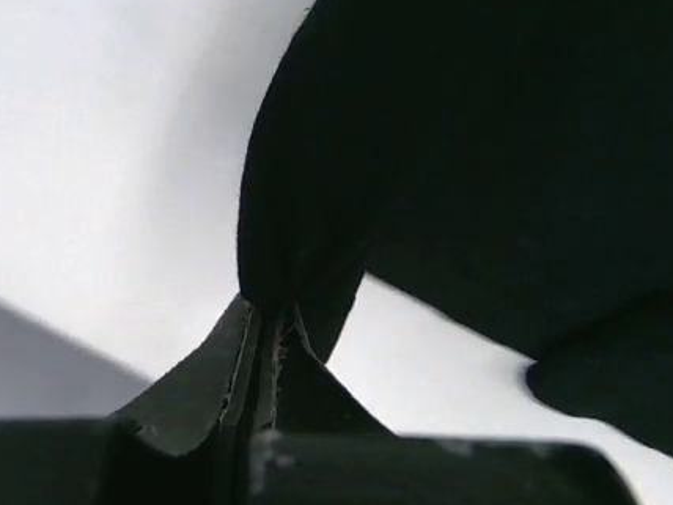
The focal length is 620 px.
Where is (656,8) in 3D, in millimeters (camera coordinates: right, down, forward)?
(68, -52, 135)

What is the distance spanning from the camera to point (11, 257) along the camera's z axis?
228 mm

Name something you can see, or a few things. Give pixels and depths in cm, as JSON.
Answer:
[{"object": "black cloth", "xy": [527, 93], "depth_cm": 15.2}]

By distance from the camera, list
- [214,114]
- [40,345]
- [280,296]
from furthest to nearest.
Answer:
[40,345], [214,114], [280,296]

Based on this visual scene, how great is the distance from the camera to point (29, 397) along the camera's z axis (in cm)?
29.9

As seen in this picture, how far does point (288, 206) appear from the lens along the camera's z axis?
14.2cm

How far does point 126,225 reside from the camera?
207 mm

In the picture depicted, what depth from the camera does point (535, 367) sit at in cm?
21.9

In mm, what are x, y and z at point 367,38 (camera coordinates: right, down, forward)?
(7, -48, 140)

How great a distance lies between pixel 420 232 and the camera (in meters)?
0.184

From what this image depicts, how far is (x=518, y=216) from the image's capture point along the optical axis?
0.575 feet

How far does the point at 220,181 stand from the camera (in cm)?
18.8

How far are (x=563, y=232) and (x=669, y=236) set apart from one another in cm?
2.8

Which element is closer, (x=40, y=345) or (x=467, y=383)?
(x=467, y=383)

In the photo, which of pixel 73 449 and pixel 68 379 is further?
pixel 68 379

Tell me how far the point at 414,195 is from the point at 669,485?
0.578 feet

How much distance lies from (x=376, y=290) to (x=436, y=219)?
0.128 ft

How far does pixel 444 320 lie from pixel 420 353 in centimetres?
2.0
